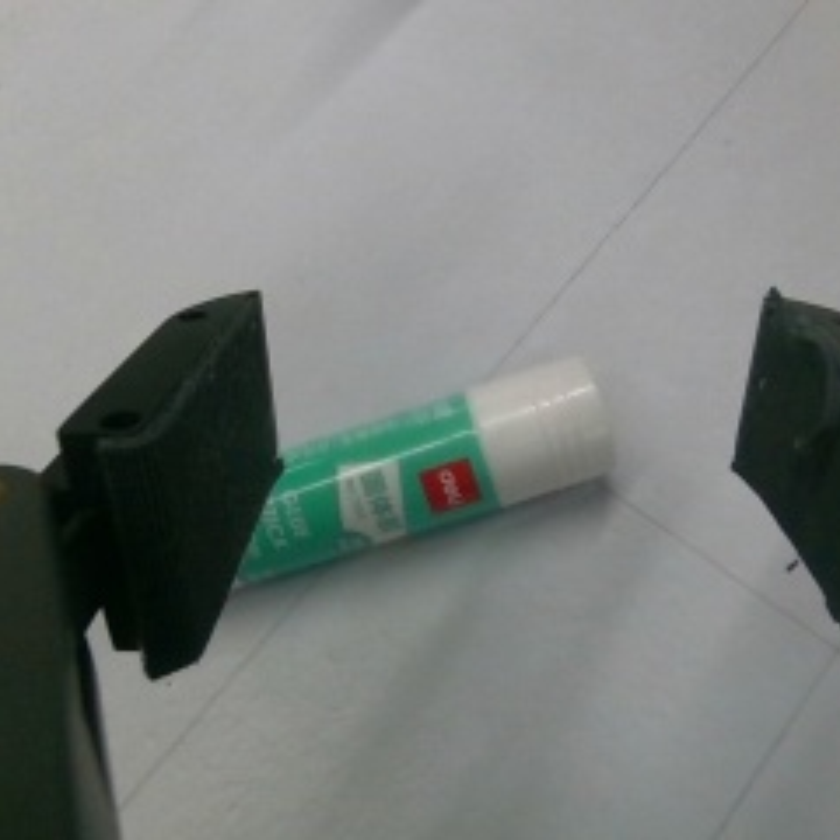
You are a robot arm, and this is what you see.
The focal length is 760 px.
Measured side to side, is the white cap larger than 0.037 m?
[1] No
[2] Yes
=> 1
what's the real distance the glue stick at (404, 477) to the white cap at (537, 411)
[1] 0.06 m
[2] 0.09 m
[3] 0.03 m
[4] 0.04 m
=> 3
